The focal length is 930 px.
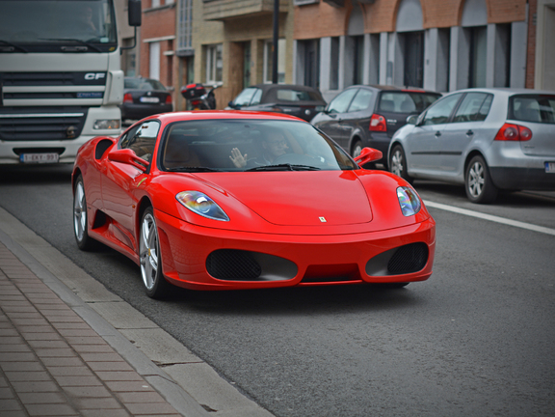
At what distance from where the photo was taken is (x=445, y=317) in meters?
5.93

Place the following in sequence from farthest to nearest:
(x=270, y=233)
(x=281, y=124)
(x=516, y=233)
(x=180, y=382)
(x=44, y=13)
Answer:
(x=44, y=13) > (x=516, y=233) > (x=281, y=124) > (x=270, y=233) > (x=180, y=382)

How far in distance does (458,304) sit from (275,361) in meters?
1.93

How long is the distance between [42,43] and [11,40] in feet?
1.48

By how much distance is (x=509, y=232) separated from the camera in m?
10.0

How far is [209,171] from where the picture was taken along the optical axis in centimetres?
662

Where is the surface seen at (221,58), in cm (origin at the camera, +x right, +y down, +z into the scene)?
(-262, -696, 4337)

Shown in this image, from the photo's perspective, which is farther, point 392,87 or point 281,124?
point 392,87

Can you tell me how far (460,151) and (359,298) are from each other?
7159 millimetres

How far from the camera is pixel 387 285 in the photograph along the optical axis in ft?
22.4

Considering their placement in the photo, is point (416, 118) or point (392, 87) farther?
point (392, 87)

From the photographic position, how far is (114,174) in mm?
7418

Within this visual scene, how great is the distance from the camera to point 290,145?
7113 millimetres

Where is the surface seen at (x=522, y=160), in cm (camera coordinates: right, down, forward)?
(320, -62, 1219)

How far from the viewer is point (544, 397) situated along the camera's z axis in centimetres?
424

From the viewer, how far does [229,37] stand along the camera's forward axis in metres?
41.8

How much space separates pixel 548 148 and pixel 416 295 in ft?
20.9

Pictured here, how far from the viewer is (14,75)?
13.7 meters

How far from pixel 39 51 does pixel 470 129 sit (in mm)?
6322

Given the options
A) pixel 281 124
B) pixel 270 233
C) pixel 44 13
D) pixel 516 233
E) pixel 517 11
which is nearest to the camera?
pixel 270 233

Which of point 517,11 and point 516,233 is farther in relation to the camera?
point 517,11

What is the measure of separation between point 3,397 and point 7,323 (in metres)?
1.38

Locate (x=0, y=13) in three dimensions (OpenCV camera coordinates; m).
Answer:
(-4.02, -2.83, 13.56)
